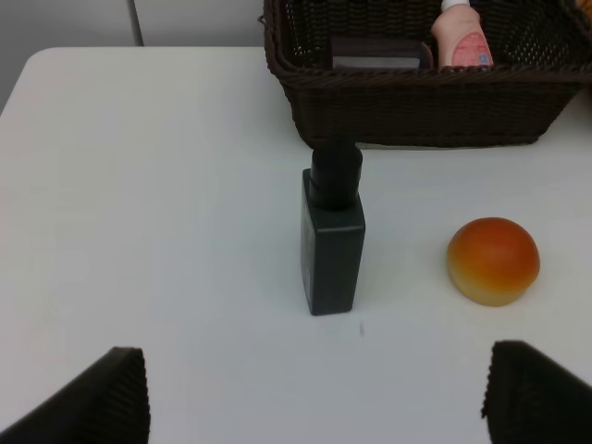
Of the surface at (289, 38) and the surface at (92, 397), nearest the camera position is the surface at (92, 397).
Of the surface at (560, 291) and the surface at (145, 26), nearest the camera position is the surface at (560, 291).
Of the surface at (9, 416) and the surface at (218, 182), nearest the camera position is the surface at (9, 416).
